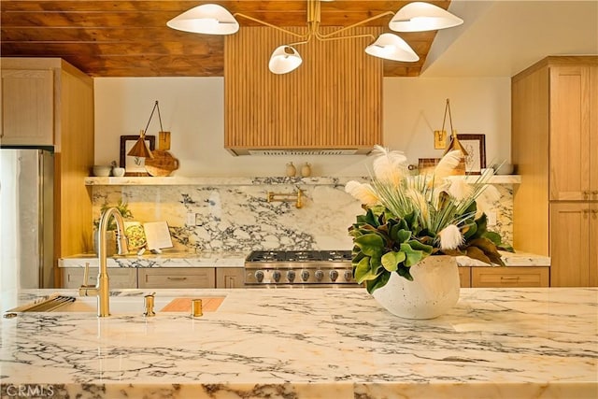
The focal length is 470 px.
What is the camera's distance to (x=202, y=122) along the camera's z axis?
4.09 m

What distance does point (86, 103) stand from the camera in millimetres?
3924

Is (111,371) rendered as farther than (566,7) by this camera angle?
No

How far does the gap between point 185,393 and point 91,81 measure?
12.0ft

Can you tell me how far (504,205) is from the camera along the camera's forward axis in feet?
13.2

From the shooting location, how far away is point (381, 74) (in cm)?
353

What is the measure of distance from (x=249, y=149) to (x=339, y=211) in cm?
99

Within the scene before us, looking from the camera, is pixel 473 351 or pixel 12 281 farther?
pixel 12 281

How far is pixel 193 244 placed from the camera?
4055 millimetres

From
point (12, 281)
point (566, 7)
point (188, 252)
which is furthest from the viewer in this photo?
point (188, 252)

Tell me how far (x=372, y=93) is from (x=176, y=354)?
2.74 meters

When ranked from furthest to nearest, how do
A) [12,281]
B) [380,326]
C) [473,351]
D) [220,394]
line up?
[12,281]
[380,326]
[473,351]
[220,394]

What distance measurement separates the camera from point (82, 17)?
339 centimetres

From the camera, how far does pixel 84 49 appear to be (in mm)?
3715

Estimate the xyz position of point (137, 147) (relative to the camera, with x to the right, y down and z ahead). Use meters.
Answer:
(-1.28, -0.41, 3.76)

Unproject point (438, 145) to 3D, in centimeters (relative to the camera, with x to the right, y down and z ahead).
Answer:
(118, -46, 399)

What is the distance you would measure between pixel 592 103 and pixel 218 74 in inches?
114

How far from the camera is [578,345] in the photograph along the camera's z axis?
1.27m

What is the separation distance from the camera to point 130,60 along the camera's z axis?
3.87m

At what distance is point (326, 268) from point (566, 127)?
6.57 ft

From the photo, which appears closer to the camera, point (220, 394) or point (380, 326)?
point (220, 394)

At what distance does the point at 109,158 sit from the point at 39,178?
757 millimetres

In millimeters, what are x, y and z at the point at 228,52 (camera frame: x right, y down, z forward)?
(-525, -1093, 3531)
